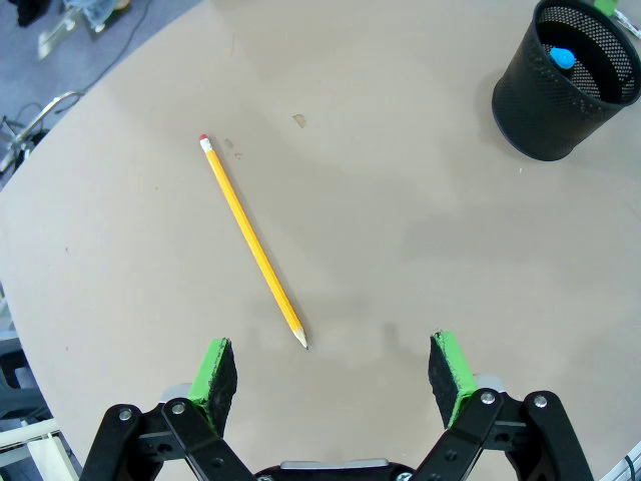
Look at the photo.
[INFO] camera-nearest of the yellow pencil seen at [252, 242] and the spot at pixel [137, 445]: The spot at pixel [137, 445]
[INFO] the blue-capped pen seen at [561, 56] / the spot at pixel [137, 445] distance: 252mm
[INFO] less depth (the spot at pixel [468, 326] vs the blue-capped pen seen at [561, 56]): The blue-capped pen seen at [561, 56]
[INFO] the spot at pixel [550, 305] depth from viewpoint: 224mm
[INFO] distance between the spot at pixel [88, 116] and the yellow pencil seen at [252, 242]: 234mm
